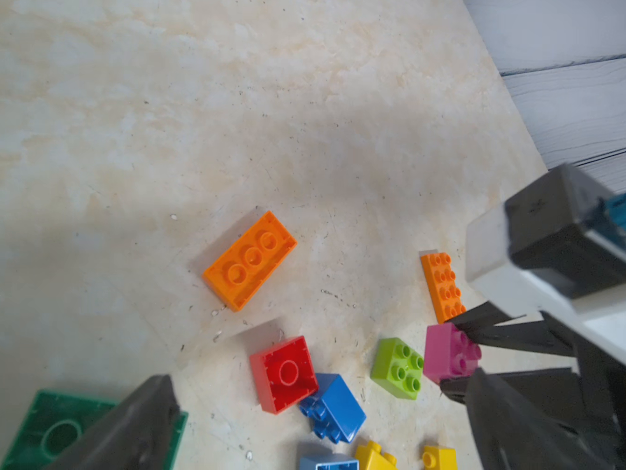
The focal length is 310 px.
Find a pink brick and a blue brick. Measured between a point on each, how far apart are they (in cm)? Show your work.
Pink brick: at (450, 352), depth ≈ 18.5 cm
Blue brick: at (332, 408), depth ≈ 18.5 cm
Gap across the image ≈ 7.6 cm
Depth gap = 18.5 − 18.5 = 0.0 cm
Straight-line distance = √(gap across the image² + depth gap²) = √(7.6² + 0.0²) = 7.6 cm
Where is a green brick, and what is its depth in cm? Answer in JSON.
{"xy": [398, 368], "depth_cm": 23.3}
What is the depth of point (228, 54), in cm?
27.4
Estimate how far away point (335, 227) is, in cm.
27.3
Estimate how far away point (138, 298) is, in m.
0.178
